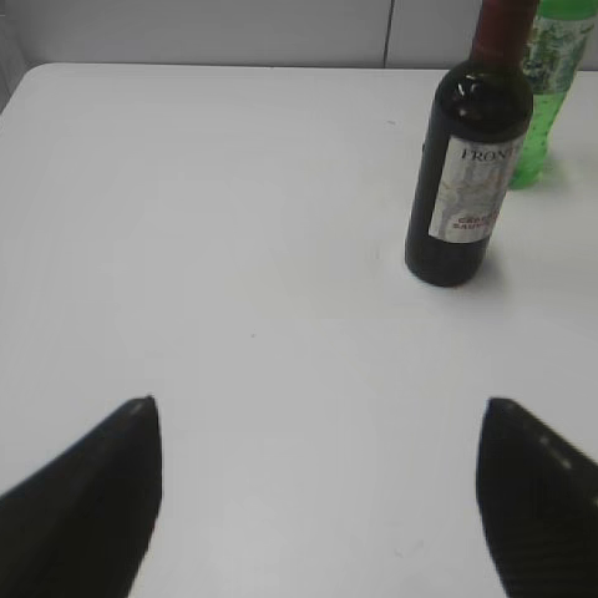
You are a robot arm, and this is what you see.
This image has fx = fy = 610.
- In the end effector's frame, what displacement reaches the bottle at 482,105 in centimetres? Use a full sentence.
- The gripper-frame move from the fingertips to the bottle at 482,105 is 9.6 cm right, 4.4 cm up and 26.1 cm forward.
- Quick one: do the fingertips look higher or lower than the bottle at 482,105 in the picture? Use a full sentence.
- The fingertips are lower in the picture.
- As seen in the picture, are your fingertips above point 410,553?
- Yes.
